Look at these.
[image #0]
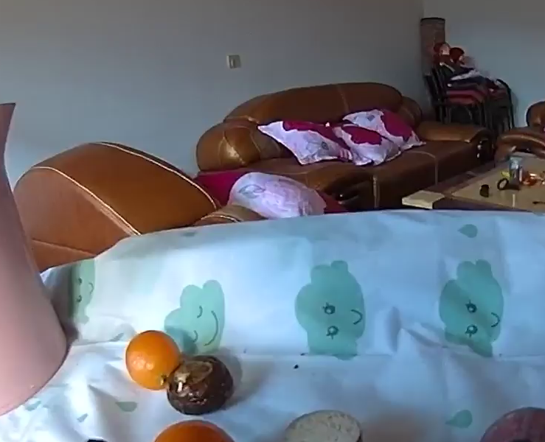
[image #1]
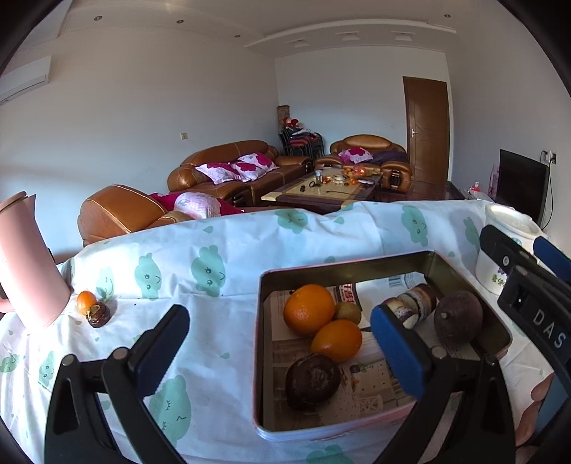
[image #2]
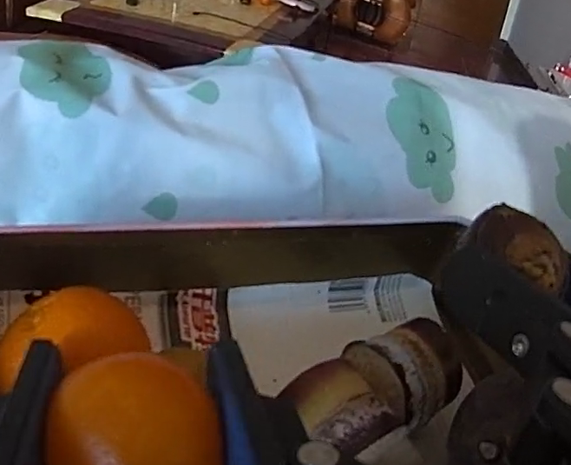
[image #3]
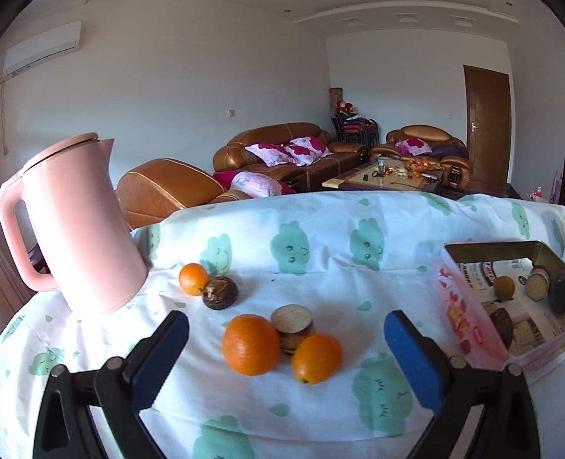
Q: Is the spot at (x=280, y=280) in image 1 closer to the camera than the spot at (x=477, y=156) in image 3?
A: Yes
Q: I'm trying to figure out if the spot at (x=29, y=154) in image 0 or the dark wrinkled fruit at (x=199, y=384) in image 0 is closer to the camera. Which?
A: The dark wrinkled fruit at (x=199, y=384) in image 0
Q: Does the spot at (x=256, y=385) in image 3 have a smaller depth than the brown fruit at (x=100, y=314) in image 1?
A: Yes
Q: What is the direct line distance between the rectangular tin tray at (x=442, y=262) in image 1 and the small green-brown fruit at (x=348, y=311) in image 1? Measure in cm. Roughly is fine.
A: Roughly 12 cm
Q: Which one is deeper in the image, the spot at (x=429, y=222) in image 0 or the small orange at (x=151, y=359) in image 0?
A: The spot at (x=429, y=222) in image 0
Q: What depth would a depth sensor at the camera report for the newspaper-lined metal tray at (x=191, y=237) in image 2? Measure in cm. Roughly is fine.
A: Roughly 17 cm
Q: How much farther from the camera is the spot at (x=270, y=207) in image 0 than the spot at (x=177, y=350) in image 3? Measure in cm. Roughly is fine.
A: 124 cm
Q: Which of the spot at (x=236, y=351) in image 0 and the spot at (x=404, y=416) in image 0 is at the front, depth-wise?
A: The spot at (x=404, y=416) in image 0
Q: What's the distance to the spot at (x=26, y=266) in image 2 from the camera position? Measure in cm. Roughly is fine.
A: Roughly 15 cm
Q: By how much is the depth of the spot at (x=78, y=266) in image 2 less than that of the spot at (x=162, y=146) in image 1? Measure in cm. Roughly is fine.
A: 200 cm
